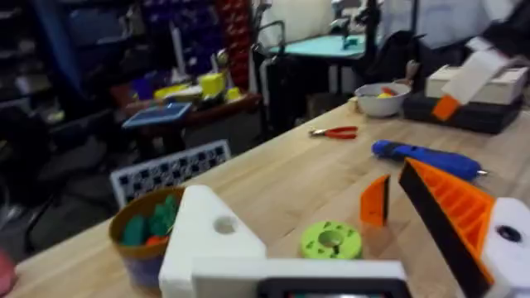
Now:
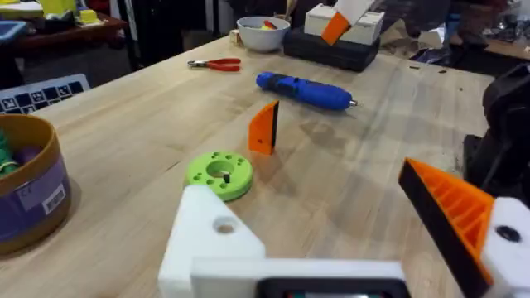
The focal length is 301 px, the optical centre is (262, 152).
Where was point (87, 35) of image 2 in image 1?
[231, 108]
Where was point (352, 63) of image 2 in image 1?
[484, 125]
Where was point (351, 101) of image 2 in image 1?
[480, 171]
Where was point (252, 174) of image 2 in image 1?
[362, 246]
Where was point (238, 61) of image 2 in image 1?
[356, 129]
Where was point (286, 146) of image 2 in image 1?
[400, 219]
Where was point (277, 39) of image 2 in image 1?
[396, 105]
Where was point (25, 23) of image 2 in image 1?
[190, 104]
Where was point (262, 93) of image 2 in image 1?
[377, 160]
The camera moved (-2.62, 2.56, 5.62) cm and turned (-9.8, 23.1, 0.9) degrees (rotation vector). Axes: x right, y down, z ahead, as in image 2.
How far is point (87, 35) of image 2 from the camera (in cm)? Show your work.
Same point in image 1: (231, 108)
Lens distortion: small
Without the rotation = (231, 108) rotated by (9.8, -23.1, -0.9) degrees = (89, 44)
Parallax in y = 44 - 35 = 9 px, too small to triangulate
Depth by eye: about 136.2 cm
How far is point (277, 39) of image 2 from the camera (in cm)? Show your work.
Same point in image 1: (396, 105)
Lens distortion: small
Without the rotation = (396, 105) rotated by (9.8, -23.1, -0.9) degrees = (268, 55)
Parallax in y = 55 - 39 = 16 px
Pixels from centre = 55 - 152 = -97 px
Depth = (focal length * move down - pixels from centre * move ahead) / parallax = (301 * 2.56 - (-97) * 5.62) / 16 = (770.56 - (-545.14)) / 16 = 1315.7 / 16 = 82.2 cm
